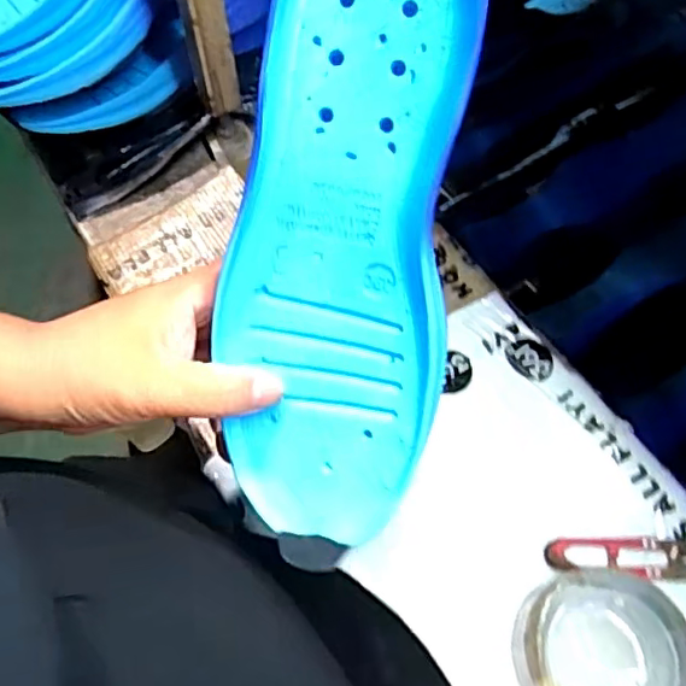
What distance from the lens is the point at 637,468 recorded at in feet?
1.519

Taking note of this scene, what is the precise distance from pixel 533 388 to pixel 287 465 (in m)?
0.234

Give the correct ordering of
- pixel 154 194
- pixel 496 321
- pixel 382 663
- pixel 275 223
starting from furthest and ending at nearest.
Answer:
pixel 154 194
pixel 496 321
pixel 382 663
pixel 275 223

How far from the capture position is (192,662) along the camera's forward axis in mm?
263

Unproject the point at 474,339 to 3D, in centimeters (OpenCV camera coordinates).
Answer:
(9.4, -0.5, 49.9)

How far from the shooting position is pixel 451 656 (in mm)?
425

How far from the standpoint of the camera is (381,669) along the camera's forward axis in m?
0.418

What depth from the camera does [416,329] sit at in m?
0.295

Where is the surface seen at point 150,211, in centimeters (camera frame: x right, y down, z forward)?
(-15.9, -11.0, 55.7)

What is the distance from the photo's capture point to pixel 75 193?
55.1cm

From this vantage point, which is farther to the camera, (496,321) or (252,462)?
(496,321)

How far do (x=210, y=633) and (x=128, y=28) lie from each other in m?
0.416

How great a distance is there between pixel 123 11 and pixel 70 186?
0.148 metres

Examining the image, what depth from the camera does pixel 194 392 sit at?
288mm

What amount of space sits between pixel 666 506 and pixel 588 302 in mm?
185

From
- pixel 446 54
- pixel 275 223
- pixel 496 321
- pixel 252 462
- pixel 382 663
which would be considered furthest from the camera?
pixel 496 321

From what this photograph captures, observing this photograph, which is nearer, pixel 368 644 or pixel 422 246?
pixel 422 246

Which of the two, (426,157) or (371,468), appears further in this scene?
(371,468)

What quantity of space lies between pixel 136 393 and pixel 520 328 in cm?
30.6

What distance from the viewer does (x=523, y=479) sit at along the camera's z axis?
18.35 inches

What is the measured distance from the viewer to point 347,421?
31.1cm

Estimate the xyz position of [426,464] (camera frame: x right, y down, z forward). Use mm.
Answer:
(55, 79, 474)

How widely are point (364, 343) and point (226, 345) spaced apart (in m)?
0.061
